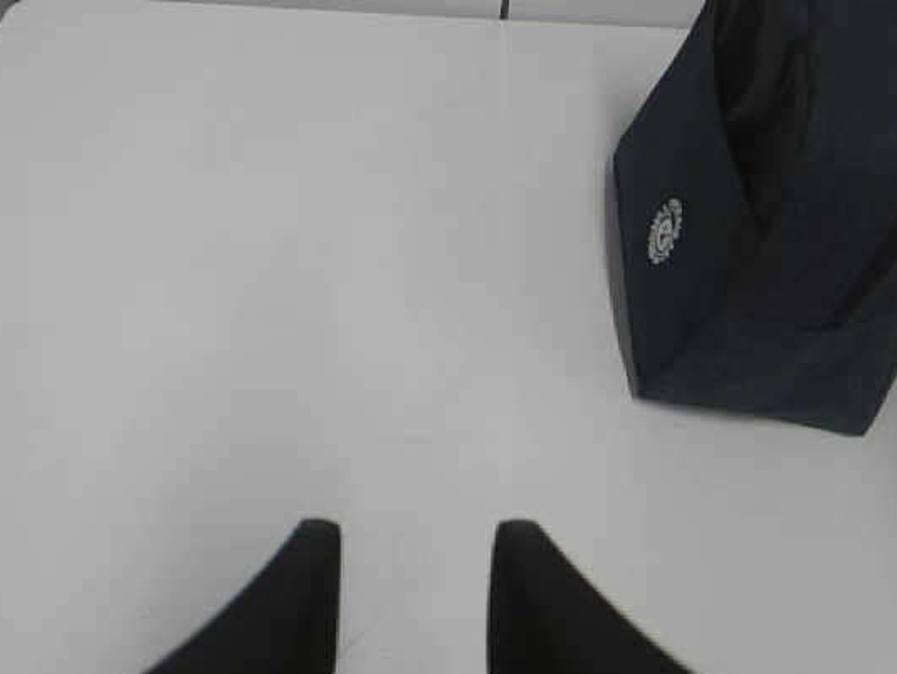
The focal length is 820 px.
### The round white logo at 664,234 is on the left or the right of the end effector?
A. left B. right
B. right

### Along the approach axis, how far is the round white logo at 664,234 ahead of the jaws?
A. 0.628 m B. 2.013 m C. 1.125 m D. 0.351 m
D. 0.351 m

